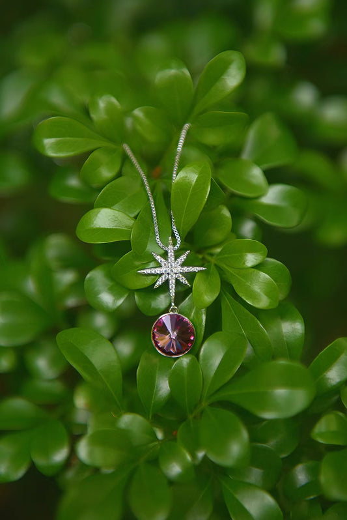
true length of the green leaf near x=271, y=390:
1 inch
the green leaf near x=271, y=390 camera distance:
7 inches
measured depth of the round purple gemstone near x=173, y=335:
8 inches
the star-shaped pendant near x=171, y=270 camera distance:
8 inches
